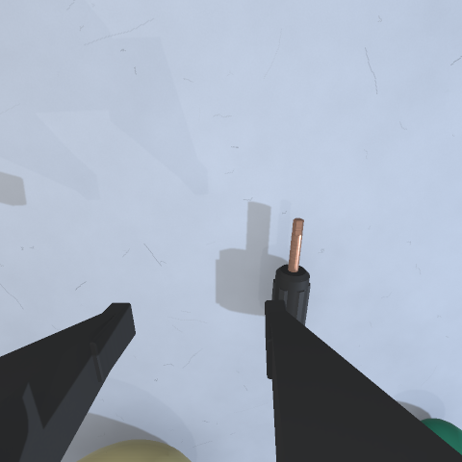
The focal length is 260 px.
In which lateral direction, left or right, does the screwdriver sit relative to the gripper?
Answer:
right
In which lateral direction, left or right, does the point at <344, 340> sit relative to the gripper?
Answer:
right
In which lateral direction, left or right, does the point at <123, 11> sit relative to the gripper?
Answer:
left
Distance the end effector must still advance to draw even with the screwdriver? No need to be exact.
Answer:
approximately 0.05 meters
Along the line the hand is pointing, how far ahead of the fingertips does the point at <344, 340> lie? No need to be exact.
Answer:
approximately 0.08 meters
